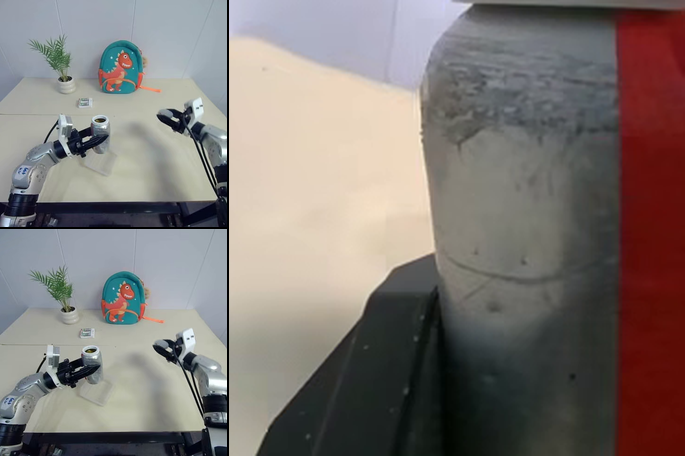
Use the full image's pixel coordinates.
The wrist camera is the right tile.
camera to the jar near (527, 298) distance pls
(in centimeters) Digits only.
6.5

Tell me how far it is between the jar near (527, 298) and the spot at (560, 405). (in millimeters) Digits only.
10

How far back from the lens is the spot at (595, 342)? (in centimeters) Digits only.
6.2

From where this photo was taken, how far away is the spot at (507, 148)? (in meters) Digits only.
0.063

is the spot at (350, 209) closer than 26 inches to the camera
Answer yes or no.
Yes

